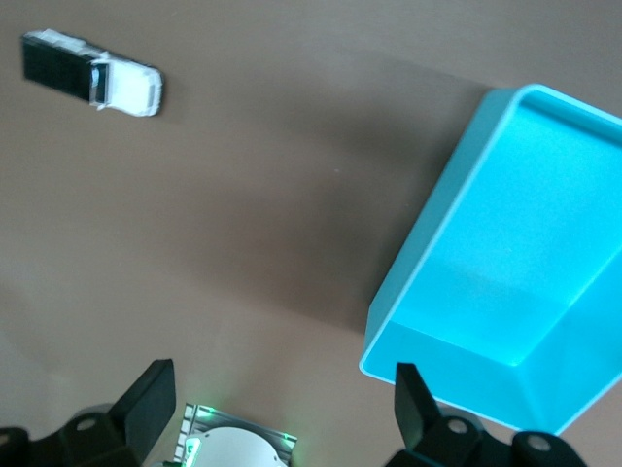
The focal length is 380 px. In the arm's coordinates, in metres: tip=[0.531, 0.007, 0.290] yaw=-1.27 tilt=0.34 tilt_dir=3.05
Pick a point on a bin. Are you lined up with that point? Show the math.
Bin: pixel (456, 244)
Where the gripper would land: (334, 181)
Offset right in the picture ≈ 0.144 m
Offset up in the picture ≈ -0.073 m
Picture right, in the arm's axes = (cos(yaw), sin(yaw)) = (cos(-1.27), sin(-1.27)) = (0.296, -0.955)
Picture up, in the arm's axes = (-sin(yaw), cos(yaw)) = (0.955, 0.296)
Move = offset right × picture right + offset up × picture up = 0.144 × (0.296, -0.955) + (-0.073) × (0.955, 0.296) = (-0.027, -0.159) m
Target = tip + move = (0.531, 0.007) + (-0.027, -0.159) = (0.504, -0.152) m
Length of the move = √((-0.027)² + (-0.159)²) = 0.161 m
Lined up (within 0.02 m)? 0.161 ≥ 0.02, so no
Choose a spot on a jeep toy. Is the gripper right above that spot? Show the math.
Jeep toy: pixel (92, 73)
Where the gripper would land: (334, 181)
Offset right in the picture ≈ -0.235 m
Offset up in the picture ≈ 0.118 m
Picture right, in the arm's axes = (cos(yaw), sin(yaw)) = (cos(-1.27), sin(-1.27)) = (0.296, -0.955)
Picture up, in the arm's axes = (-sin(yaw), cos(yaw)) = (0.955, 0.296)
Move = offset right × picture right + offset up × picture up = -0.235 × (0.296, -0.955) + 0.118 × (0.955, 0.296) = (0.043, 0.259) m
Target = tip + move = (0.531, 0.007) + (0.043, 0.259) = (0.574, 0.266) m
Length of the move = √(0.043² + 0.259²) = 0.263 m
Lined up (within 0.02 m)? 0.263 ≥ 0.02, so no
